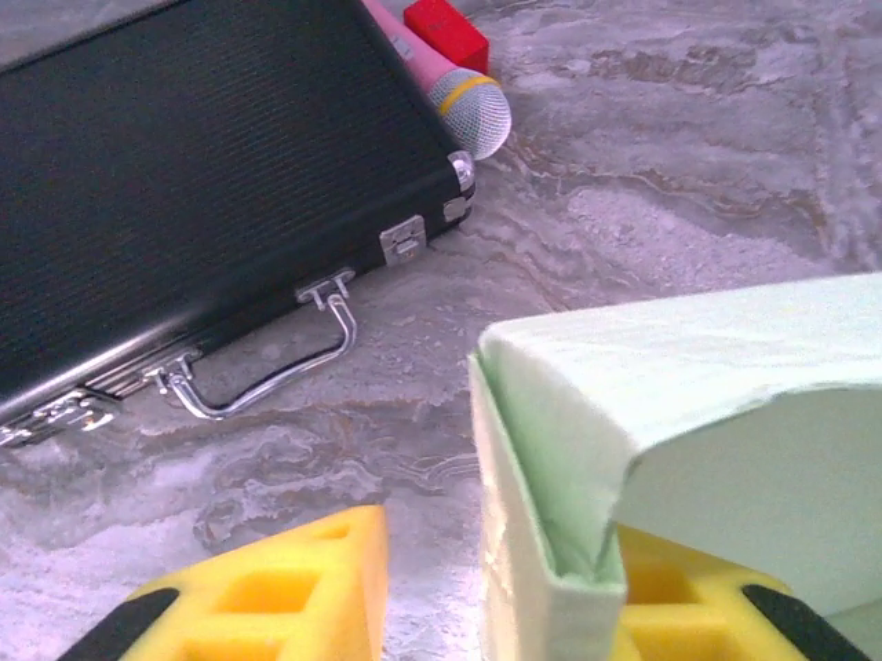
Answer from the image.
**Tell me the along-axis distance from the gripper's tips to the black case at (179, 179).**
22.4cm.

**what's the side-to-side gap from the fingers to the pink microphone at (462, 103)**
0.4cm right.

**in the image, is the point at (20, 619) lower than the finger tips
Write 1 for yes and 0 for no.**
1.

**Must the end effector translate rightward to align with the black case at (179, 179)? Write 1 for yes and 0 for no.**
0

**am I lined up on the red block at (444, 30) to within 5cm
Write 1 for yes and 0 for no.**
0

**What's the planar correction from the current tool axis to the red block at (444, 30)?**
0.8cm left / 9.9cm up.

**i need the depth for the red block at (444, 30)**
36.2cm.

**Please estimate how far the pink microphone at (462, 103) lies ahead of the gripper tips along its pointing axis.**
27.9cm.

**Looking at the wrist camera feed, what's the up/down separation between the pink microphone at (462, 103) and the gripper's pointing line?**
5.6cm up.

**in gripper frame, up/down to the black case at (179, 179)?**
2.1cm up.

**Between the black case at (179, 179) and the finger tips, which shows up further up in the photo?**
The black case at (179, 179).

